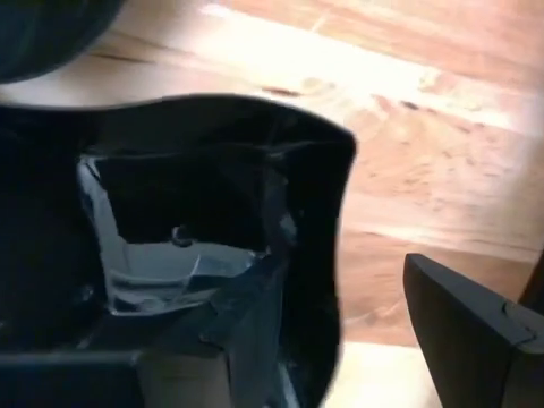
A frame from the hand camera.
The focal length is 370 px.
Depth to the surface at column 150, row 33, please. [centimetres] 10.1 centimetres
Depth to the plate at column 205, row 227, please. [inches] 4.6 inches
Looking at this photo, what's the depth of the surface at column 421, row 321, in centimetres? 8.9 centimetres
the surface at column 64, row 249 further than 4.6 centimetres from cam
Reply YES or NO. YES
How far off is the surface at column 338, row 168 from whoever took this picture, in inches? 4.5 inches
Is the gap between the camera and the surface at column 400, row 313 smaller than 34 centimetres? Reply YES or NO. YES
